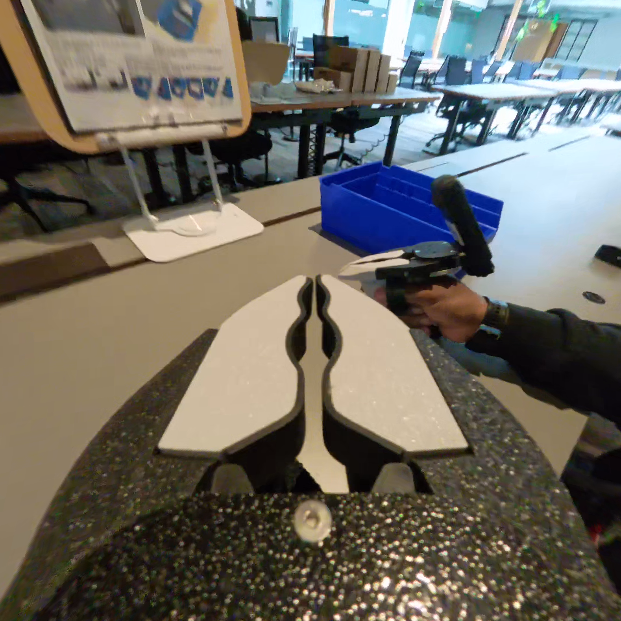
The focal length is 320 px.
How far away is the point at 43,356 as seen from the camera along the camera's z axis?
1.219ft

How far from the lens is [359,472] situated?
0.241 feet

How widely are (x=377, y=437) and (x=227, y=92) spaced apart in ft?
2.219

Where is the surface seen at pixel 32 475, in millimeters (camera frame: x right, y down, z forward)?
(-241, 144, 280)

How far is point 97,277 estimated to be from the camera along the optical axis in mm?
490

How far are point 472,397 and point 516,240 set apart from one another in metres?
0.804

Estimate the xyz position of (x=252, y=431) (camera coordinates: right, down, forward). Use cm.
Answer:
(-1.2, 2.6, 6.8)

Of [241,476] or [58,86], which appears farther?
[58,86]

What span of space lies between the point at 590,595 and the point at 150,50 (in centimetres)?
67.5

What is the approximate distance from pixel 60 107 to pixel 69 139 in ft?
0.126

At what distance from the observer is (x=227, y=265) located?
0.536 metres

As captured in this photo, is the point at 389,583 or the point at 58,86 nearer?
the point at 389,583

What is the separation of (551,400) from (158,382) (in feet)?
1.485

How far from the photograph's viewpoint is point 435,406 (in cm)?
7.3

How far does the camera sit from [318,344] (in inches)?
16.41

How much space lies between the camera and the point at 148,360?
1.246 feet

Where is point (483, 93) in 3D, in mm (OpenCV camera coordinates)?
(1956, -2451, 3533)

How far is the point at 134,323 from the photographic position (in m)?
0.421

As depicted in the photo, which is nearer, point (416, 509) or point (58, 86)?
point (416, 509)

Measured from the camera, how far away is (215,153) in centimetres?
222.2

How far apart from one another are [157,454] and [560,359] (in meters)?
0.427
